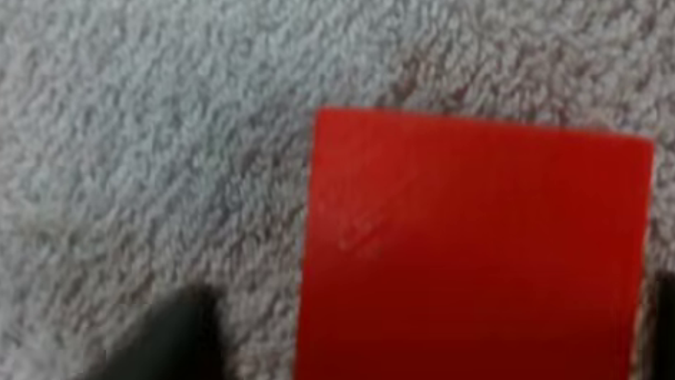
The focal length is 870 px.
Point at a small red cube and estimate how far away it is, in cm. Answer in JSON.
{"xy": [472, 276], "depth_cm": 10.9}
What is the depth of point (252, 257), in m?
0.144
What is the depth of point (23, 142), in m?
0.151
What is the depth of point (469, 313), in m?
0.109
